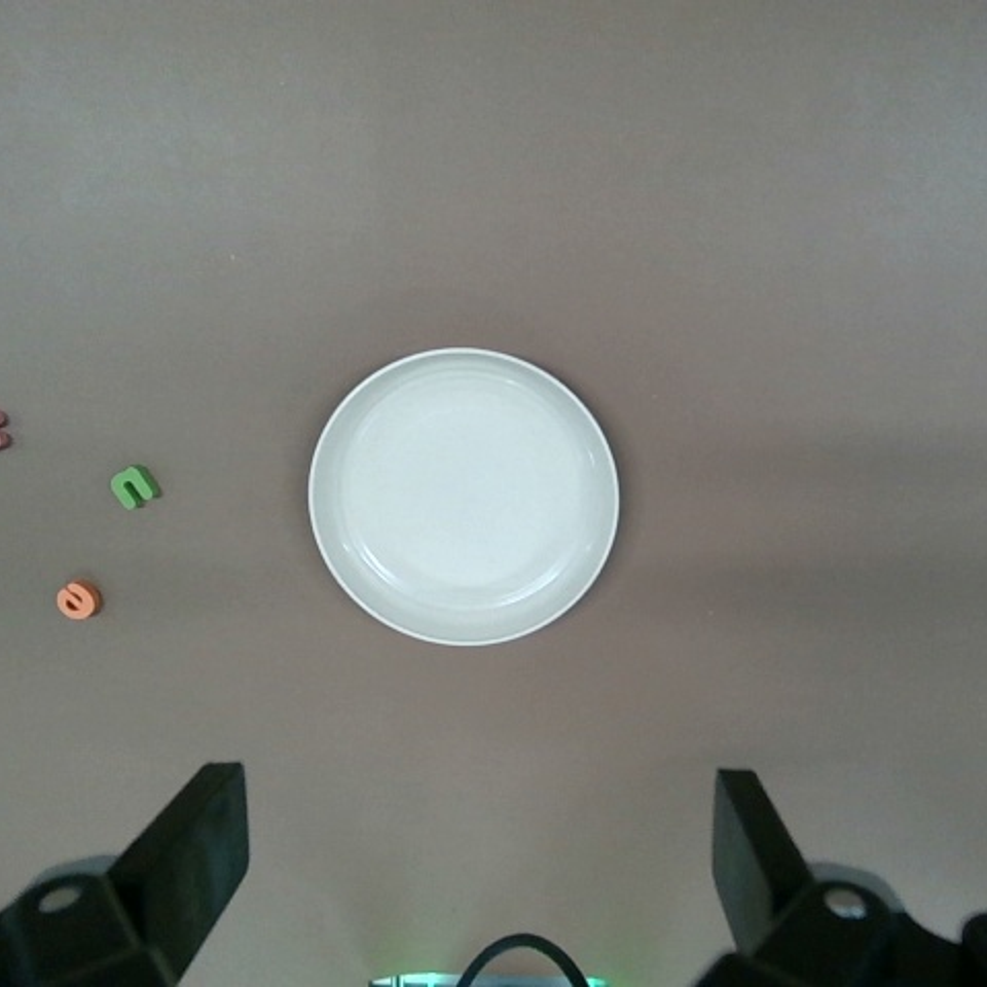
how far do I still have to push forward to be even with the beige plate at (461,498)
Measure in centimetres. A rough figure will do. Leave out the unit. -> 37
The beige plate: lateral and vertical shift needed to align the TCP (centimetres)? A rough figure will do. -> left by 4, then up by 2
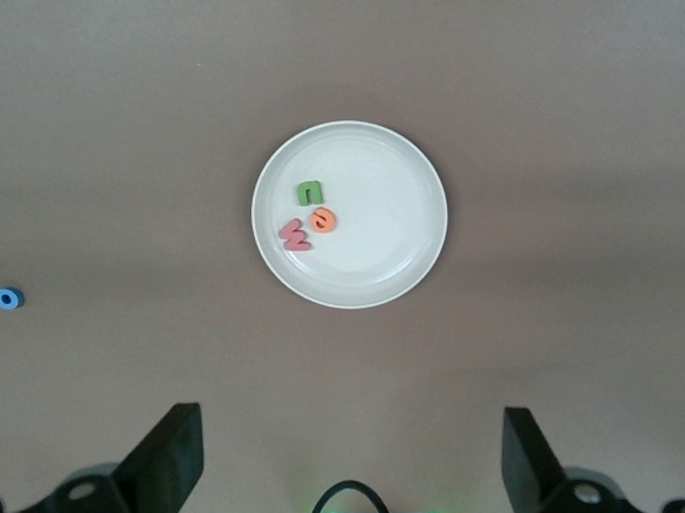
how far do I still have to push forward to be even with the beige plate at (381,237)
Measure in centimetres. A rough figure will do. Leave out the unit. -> 39
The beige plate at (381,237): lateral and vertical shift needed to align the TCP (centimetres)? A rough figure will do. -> right by 0, then up by 1
